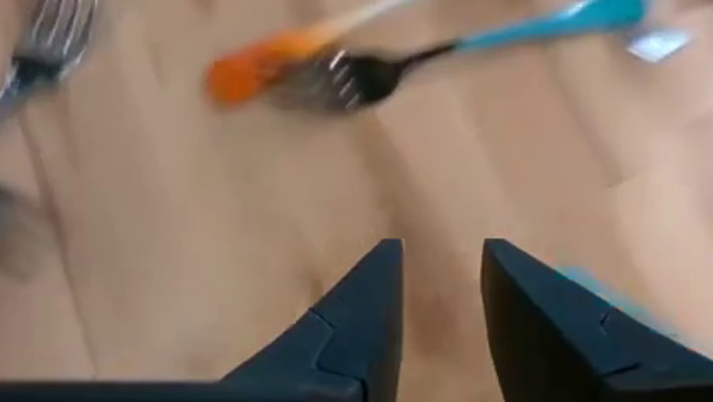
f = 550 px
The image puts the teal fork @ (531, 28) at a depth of 25.6 centimetres.
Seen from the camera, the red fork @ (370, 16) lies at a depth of 25.5 centimetres.
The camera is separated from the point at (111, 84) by 23.4 centimetres.
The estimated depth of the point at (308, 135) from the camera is 23.9 centimetres.
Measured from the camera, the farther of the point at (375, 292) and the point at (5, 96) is the point at (5, 96).
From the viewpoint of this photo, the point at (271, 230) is 22.8 centimetres away.
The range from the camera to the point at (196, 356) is 21.4 centimetres.
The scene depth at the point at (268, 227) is 22.8 centimetres.
